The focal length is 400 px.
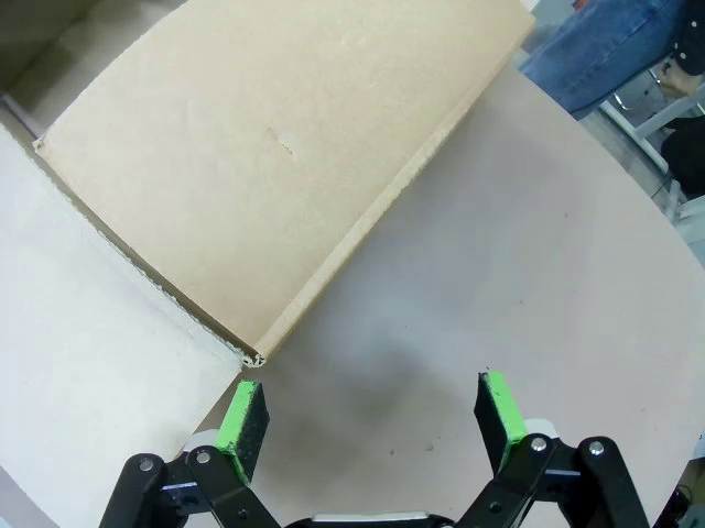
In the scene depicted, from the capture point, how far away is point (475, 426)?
0.821 feet

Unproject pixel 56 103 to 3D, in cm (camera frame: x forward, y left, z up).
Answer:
(24.0, 24.3, 13.8)

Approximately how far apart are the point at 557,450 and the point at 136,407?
0.488ft

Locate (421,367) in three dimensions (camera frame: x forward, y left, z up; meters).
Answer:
(0.251, -0.044, -0.062)

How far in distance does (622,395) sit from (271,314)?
30.0cm

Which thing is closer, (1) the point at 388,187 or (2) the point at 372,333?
(1) the point at 388,187

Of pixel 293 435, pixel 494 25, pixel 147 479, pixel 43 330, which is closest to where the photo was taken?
pixel 147 479

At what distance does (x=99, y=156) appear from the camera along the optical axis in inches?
4.64

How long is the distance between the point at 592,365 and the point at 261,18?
0.316 metres

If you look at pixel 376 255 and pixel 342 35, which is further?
pixel 376 255

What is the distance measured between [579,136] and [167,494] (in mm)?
375

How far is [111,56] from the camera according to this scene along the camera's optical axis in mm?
251

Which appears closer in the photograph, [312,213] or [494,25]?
[312,213]

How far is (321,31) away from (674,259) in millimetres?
374

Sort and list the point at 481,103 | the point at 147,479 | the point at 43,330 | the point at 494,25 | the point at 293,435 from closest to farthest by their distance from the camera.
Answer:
the point at 147,479 → the point at 43,330 → the point at 494,25 → the point at 293,435 → the point at 481,103

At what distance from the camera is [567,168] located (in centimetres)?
29.2

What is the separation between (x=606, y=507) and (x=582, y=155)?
1.026ft

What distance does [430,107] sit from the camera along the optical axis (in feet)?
0.520

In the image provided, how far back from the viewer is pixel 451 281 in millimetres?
263

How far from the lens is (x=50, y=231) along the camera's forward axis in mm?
137

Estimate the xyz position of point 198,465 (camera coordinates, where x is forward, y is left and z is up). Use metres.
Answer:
(0.088, 0.039, -0.049)

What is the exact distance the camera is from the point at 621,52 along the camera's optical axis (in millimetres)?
508

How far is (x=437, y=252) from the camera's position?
0.867 feet
